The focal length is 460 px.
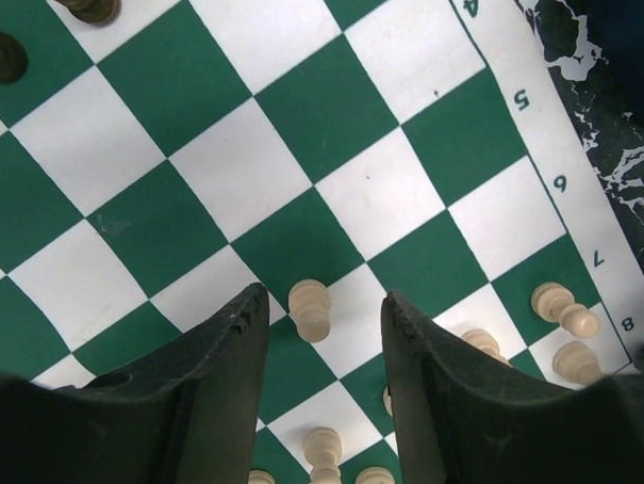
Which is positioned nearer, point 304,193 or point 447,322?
point 304,193

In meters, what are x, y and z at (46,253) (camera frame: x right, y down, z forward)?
(-0.099, 0.004, 0.167)

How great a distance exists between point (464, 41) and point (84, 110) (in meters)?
0.131

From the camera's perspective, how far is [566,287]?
18.8 cm

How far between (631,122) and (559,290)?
0.230ft

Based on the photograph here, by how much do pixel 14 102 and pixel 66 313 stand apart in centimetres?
7.6

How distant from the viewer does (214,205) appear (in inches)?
6.56

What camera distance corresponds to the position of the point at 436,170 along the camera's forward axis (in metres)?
0.170

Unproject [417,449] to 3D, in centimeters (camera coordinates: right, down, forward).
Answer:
(1.8, 3.9, 8.6)

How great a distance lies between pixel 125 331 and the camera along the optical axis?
177 millimetres

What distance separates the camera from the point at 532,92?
0.539 feet

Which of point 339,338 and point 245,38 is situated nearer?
point 245,38

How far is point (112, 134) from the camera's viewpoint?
0.157 m

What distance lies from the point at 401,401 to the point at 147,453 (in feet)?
0.206

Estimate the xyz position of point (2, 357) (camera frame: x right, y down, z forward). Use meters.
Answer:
(-0.122, 0.044, 0.176)

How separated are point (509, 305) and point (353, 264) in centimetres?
6.8

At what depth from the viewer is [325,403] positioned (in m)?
0.194

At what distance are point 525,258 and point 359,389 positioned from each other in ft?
0.285

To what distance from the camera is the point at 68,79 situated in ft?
0.497

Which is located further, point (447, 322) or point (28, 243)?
point (447, 322)

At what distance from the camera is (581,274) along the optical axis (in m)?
0.187
